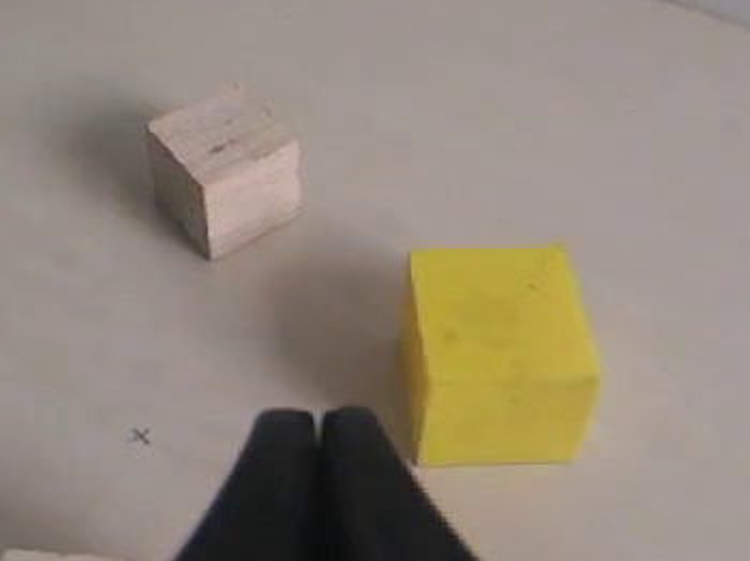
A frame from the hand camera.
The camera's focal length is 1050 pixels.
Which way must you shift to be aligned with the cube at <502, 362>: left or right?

right

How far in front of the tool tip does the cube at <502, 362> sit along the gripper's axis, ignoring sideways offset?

roughly 226 millimeters

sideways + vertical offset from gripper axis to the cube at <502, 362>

70 millimeters right, 112 millimeters down

